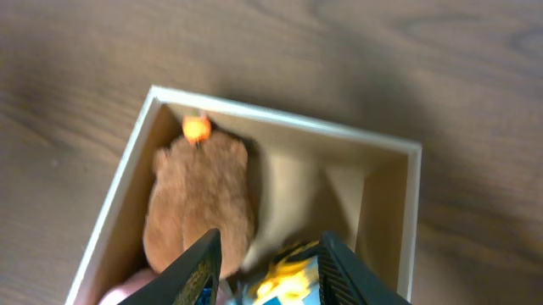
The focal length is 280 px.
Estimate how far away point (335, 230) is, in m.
0.262
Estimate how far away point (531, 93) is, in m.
0.305
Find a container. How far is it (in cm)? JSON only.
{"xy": [334, 173], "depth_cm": 27.6}
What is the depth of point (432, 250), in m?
0.259
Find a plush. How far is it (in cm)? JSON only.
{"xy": [198, 202], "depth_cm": 17.3}
